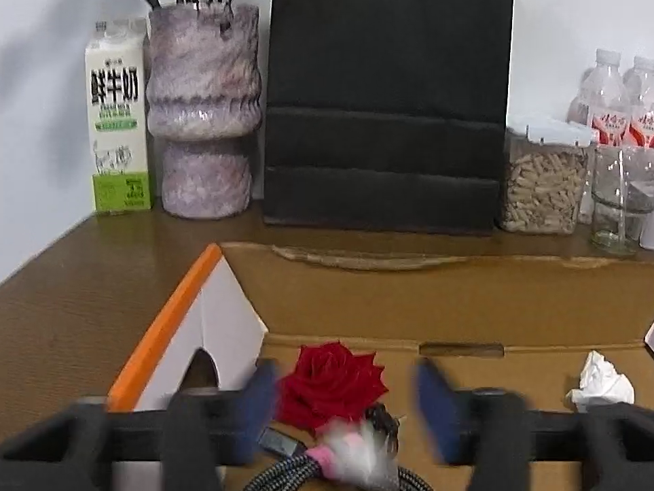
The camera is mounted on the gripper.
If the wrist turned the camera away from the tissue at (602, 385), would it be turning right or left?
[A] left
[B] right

[A]

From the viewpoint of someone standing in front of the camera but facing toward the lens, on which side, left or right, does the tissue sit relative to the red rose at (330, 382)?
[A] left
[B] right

[A]

